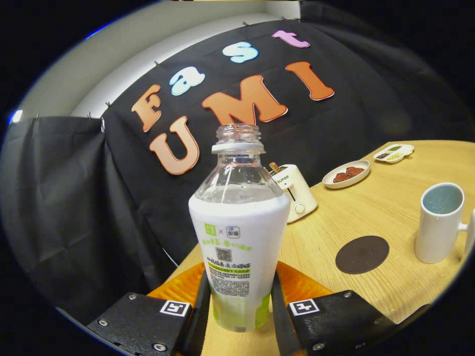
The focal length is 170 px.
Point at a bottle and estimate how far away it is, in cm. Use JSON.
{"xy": [239, 246], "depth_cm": 8.3}
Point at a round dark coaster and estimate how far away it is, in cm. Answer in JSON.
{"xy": [362, 254], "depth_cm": 20.9}
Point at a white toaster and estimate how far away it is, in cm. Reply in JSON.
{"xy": [299, 192], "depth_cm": 46.9}
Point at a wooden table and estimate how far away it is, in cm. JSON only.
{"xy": [369, 215], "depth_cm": 29.8}
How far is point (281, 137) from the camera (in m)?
0.708
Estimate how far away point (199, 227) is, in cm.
8.8
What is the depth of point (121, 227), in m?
0.753
